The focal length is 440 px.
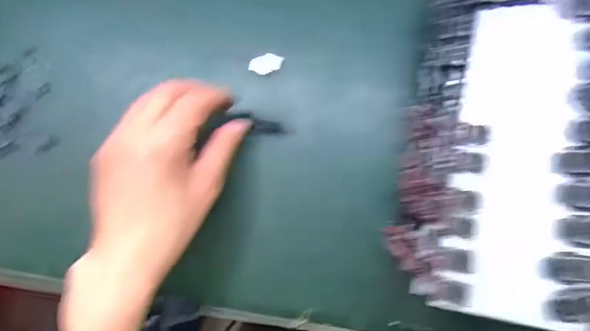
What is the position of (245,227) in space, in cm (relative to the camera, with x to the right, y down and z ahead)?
(-4.0, 4.9, 34.9)

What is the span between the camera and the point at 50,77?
362mm

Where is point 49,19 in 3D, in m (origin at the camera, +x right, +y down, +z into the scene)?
(-0.204, -0.121, 0.364)

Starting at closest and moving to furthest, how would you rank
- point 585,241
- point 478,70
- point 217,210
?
1. point 585,241
2. point 478,70
3. point 217,210

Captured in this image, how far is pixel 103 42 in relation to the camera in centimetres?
36.4

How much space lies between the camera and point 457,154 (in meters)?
0.245

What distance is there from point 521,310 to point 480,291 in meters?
0.022

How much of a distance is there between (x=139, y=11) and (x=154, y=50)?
0.111ft

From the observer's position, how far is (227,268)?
339 mm

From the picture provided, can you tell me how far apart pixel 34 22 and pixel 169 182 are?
217mm

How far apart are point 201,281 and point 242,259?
1.46 inches

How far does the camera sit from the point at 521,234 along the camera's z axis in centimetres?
23.9

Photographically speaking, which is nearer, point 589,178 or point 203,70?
point 589,178

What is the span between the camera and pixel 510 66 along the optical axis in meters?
0.267

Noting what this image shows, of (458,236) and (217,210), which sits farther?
(217,210)

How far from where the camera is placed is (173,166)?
264mm

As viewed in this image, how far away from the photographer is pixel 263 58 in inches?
13.59

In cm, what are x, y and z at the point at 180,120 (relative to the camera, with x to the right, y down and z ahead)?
(-7.1, -2.8, 27.0)

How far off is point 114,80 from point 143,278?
18.0cm

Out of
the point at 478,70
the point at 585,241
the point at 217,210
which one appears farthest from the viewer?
the point at 217,210

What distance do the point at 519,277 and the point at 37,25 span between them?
399mm

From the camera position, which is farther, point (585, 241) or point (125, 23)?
point (125, 23)

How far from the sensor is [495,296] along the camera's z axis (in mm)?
233
